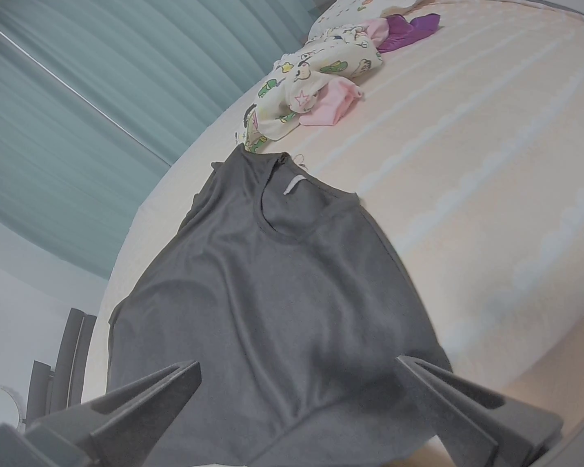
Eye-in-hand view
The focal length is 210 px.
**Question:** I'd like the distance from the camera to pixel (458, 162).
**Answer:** 0.151 m

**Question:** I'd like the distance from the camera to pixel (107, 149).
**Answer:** 1.273 m

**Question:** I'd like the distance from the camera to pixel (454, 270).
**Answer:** 0.115 m

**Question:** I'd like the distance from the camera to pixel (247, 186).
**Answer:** 0.313 m

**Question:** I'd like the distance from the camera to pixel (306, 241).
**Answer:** 0.192 m

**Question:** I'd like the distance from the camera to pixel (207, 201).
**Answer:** 0.373 m

